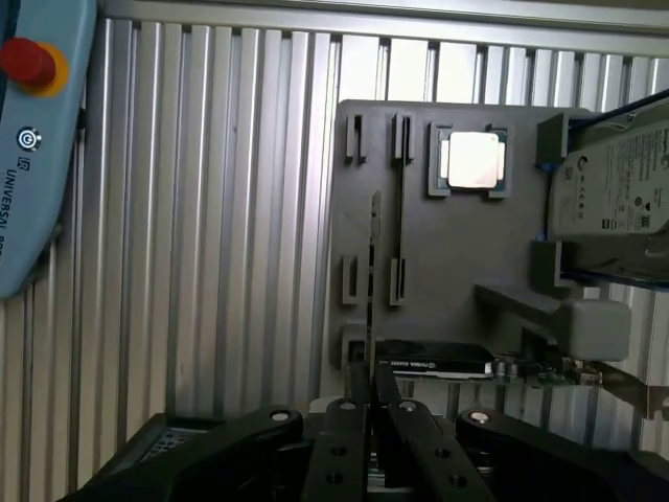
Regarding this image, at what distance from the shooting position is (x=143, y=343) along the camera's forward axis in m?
0.337

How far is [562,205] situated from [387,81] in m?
0.167

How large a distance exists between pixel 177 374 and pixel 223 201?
0.148 metres

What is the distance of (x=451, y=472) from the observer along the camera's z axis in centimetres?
7.6

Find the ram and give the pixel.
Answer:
[371, 255]

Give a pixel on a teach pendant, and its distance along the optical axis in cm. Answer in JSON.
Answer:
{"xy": [37, 158], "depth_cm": 29.1}

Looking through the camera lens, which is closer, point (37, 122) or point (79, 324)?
point (37, 122)

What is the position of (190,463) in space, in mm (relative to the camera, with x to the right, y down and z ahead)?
(-28, 41, 80)

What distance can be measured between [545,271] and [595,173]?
0.259ft

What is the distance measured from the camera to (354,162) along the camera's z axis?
0.327 metres

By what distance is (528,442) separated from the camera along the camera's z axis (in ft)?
0.291

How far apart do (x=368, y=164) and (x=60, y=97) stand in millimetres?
228

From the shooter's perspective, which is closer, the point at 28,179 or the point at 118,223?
the point at 28,179

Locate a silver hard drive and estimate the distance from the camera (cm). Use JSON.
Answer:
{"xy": [616, 198], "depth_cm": 25.0}

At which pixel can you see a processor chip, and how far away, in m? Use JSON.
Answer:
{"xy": [473, 160], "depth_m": 0.313}

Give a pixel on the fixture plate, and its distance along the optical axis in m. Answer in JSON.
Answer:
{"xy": [439, 272], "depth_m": 0.330}

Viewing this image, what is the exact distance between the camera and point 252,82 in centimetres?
33.0

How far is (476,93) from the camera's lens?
334mm

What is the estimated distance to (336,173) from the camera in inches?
12.98

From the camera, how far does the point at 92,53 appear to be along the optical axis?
0.326 metres

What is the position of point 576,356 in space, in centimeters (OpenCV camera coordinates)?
(11.7, 4.8, 19.7)

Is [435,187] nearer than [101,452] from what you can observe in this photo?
Yes
